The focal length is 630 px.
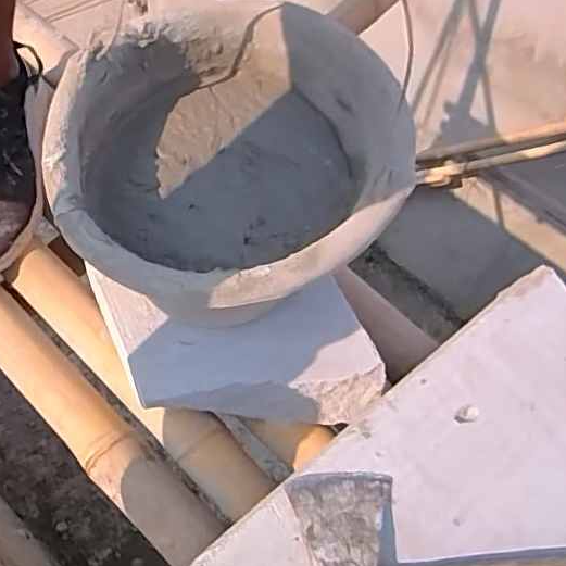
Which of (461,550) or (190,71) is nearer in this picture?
(461,550)

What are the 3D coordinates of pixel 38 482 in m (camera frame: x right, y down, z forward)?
(-0.495, 0.407, 1.176)

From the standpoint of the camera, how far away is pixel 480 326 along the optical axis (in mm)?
555

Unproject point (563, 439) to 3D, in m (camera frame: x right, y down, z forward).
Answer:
(0.212, 0.125, 0.535)

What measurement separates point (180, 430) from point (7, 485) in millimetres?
793

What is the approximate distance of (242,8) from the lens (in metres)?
0.508

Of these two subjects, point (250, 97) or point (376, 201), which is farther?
point (250, 97)

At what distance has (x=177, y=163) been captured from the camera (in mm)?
491

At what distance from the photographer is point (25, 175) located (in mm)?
639

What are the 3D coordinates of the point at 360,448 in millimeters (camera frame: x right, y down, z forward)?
(56, 127, 488)

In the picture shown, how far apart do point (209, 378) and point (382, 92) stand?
0.822 feet

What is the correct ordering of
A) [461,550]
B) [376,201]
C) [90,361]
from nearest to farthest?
[376,201], [461,550], [90,361]

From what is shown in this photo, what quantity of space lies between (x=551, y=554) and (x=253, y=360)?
25.3 centimetres

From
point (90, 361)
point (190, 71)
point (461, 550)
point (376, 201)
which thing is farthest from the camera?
point (90, 361)

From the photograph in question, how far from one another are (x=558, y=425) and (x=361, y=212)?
25.9 centimetres

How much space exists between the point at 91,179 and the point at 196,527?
30.9 centimetres

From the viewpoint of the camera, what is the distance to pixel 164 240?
0.455 metres

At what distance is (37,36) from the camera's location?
0.804m

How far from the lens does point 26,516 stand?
1.126m

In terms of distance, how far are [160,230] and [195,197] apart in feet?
0.134

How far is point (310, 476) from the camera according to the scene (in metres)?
0.468

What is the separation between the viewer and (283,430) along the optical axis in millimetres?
593

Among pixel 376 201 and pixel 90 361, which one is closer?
pixel 376 201
